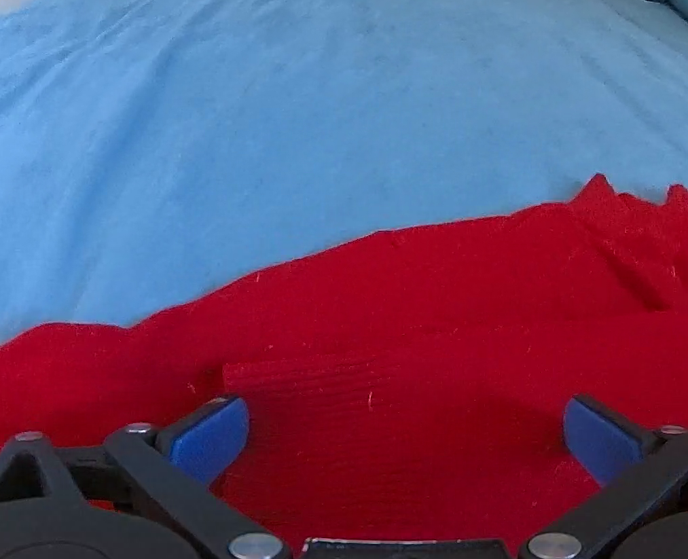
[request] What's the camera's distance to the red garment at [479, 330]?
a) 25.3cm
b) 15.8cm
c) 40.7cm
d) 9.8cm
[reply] b) 15.8cm
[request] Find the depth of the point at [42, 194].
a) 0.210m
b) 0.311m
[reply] a) 0.210m
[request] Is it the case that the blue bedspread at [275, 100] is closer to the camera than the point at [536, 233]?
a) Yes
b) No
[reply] b) No
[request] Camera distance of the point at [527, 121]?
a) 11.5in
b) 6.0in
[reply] a) 11.5in
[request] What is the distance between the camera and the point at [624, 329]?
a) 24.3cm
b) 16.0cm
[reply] b) 16.0cm
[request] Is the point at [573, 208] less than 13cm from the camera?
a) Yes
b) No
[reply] b) No
